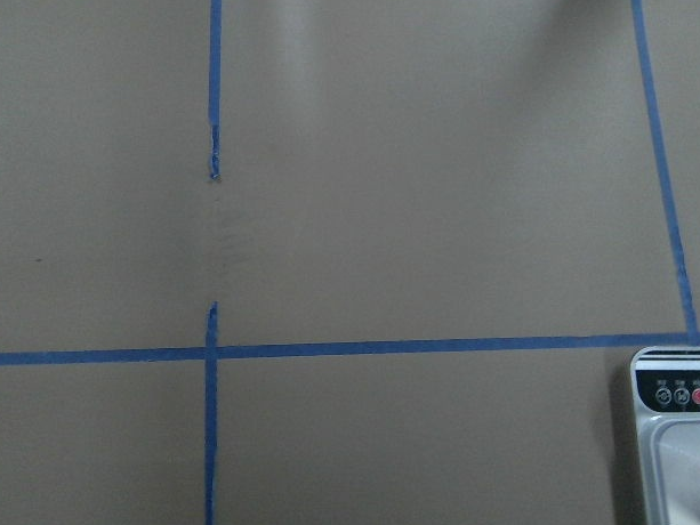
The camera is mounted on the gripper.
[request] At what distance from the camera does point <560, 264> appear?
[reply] 0.450 m.
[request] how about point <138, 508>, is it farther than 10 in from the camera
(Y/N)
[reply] Y.
